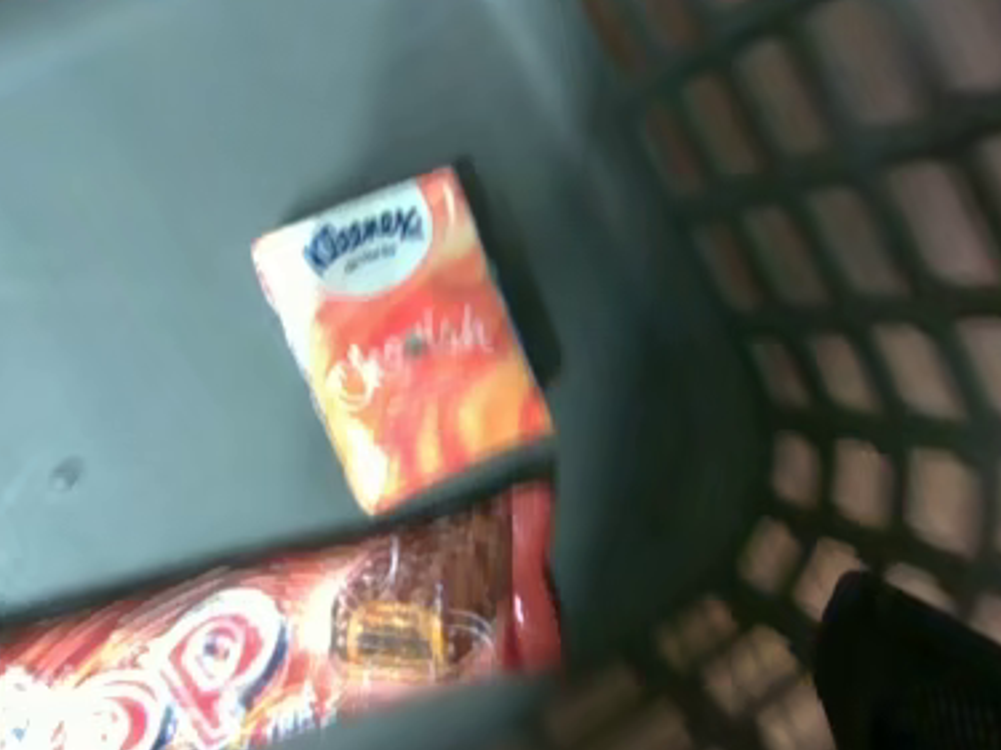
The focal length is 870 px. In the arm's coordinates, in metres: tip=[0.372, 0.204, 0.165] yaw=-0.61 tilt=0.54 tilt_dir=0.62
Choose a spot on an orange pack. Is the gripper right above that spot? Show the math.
Orange pack: at (375, 270)
Spot straight below the gripper: (287, 462)
Offset right in the image ~ 0.019 m
Offset up in the image ~ 0.050 m
Image right, in the arm's axes = (cos(yaw), sin(yaw)) = (cos(-0.61), sin(-0.61)) = (0.820, -0.573)
Image up, in the arm's axes = (-sin(yaw), cos(yaw)) = (0.573, 0.820)
Move = offset right * image right + offset up * image up = 0.019 * (0.820, -0.573) + 0.050 * (0.573, 0.820) = (0.044, 0.030) m
New position = tip + move = (0.372, 0.204) + (0.044, 0.030) = (0.416, 0.234) m
Distance to move = sqrt(0.044**2 + 0.030**2) = 0.053 m
Lined up (within 0.02 m)? 0.053 >= 0.02, so no
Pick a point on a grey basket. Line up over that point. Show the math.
Grey basket: at (874, 209)
Spot straight below the gripper: (287, 462)
Offset right in the image ~ 0.119 m
Offset up in the image ~ 0.061 m
Image right, in the arm's axes = (cos(yaw), sin(yaw)) = (cos(-0.61), sin(-0.61)) = (0.820, -0.573)
Image up, in the arm's axes = (-sin(yaw), cos(yaw)) = (0.573, 0.820)
Move = offset right * image right + offset up * image up = 0.119 * (0.820, -0.573) + 0.061 * (0.573, 0.820) = (0.133, -0.018) m
New position = tip + move = (0.372, 0.204) + (0.133, -0.018) = (0.505, 0.186) m
Distance to move = sqrt(0.133**2 + (-0.018)**2) = 0.134 m
Lined up before moving (within 0.02 m)? 0.134 >= 0.02, so no
